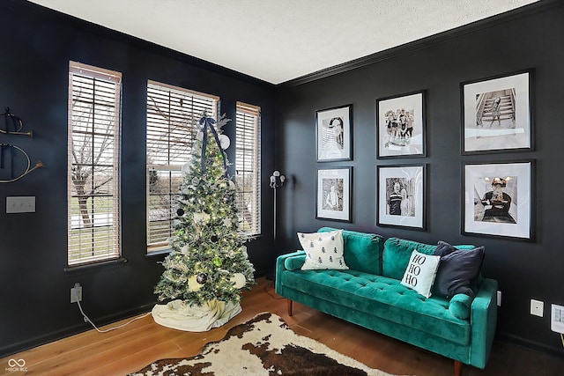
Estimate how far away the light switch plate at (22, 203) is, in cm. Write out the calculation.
Edge pixels: (5, 205), (35, 204)
Real size ~ 25.1 cm
Size in pixels = sqrt((35 - 5)**2 + (205 - 204)**2) = 30 px
Focal length ~ 300 px
Depth = focal length * real size / size in pixels = 300 * 25.1 / 30 = 251.0 cm
